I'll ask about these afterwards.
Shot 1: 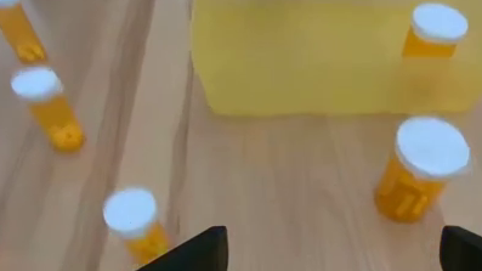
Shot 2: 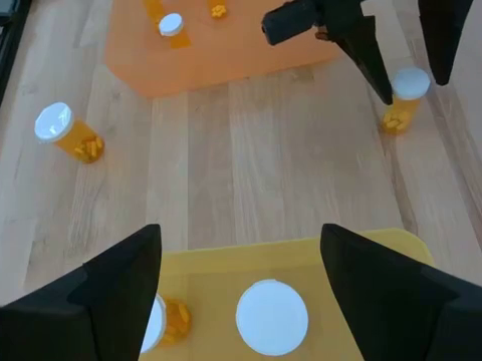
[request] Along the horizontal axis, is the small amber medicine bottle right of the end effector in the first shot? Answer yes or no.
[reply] No.
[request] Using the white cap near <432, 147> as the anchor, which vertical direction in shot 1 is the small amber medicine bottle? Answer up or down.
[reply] Up.
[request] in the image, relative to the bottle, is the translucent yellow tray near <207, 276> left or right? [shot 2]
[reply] Left.
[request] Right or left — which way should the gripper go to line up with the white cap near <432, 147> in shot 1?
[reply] Right.
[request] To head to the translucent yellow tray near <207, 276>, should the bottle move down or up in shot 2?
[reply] Down.
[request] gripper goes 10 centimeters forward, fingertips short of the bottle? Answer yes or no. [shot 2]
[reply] Yes.
